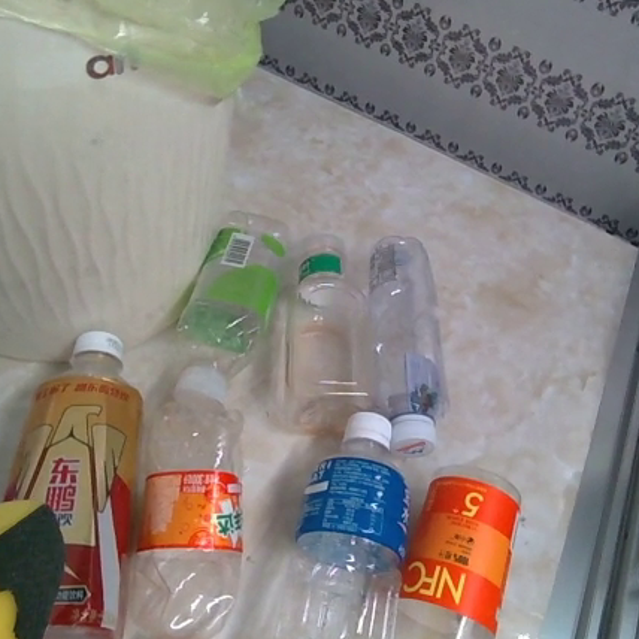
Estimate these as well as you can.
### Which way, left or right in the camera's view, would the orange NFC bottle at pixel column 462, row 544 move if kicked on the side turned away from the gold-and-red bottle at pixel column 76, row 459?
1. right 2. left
2

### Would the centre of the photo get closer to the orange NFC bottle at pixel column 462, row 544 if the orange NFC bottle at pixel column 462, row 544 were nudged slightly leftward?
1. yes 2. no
1

